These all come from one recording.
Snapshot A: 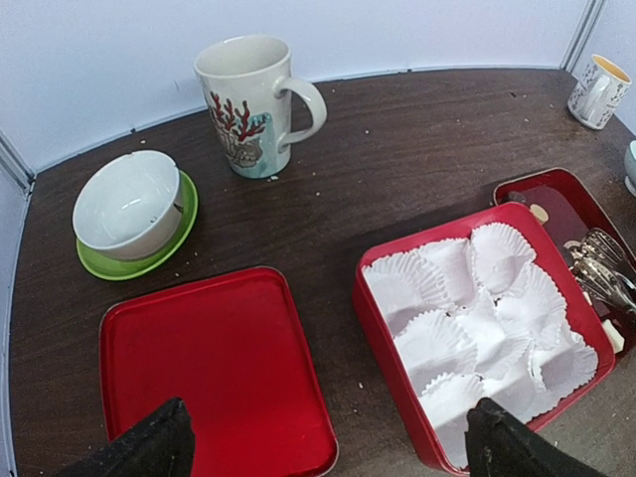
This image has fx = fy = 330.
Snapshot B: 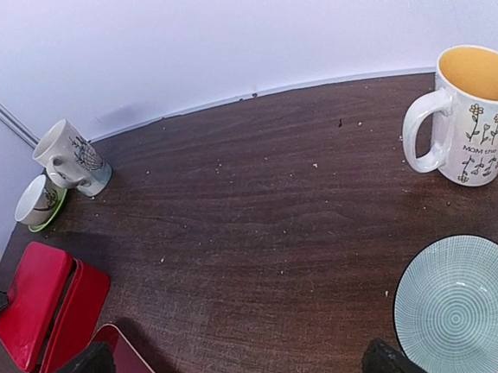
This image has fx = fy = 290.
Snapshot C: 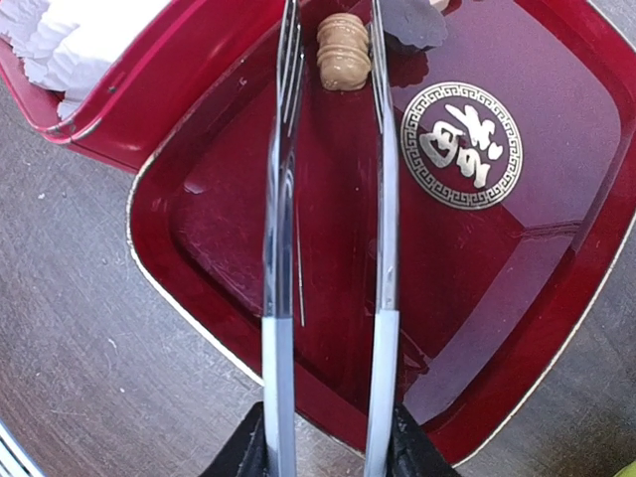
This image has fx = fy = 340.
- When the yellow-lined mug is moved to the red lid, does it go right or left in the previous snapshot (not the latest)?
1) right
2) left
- 2)
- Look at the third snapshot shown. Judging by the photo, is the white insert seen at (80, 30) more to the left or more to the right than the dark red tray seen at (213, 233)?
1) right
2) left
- 2)
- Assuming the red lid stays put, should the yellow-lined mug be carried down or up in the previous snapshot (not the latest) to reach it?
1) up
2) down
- 2)
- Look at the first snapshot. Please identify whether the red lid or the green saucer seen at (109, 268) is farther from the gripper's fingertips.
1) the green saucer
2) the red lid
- 1)
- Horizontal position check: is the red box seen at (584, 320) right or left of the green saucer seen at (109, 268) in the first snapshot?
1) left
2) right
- 2)
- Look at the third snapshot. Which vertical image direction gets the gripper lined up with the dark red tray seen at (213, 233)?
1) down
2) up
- 2)
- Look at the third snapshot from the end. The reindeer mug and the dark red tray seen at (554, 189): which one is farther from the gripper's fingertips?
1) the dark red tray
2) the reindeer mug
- 1)
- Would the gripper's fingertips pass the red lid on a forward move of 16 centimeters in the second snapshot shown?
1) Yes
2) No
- 2)
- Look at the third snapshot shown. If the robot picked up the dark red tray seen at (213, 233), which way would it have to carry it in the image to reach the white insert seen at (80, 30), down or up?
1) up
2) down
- 1)
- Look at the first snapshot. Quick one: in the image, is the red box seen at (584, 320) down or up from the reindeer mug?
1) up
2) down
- 2)
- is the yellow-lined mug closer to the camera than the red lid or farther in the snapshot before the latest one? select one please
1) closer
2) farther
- 1)
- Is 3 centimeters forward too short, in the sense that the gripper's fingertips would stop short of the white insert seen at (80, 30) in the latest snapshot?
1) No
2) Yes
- 2)
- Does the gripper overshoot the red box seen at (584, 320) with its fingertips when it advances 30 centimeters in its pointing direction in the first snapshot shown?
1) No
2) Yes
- 2)
